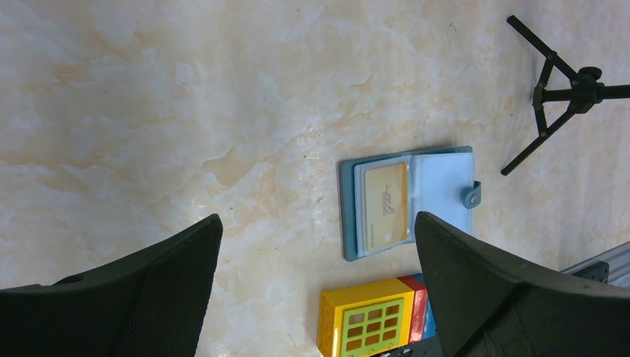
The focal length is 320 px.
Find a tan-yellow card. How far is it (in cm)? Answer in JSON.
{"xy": [385, 178], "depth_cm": 32.4}
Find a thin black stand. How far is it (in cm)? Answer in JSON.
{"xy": [589, 92], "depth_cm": 35.0}
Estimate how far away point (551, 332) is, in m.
0.06
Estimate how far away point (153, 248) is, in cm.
10.1
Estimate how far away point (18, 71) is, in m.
0.20
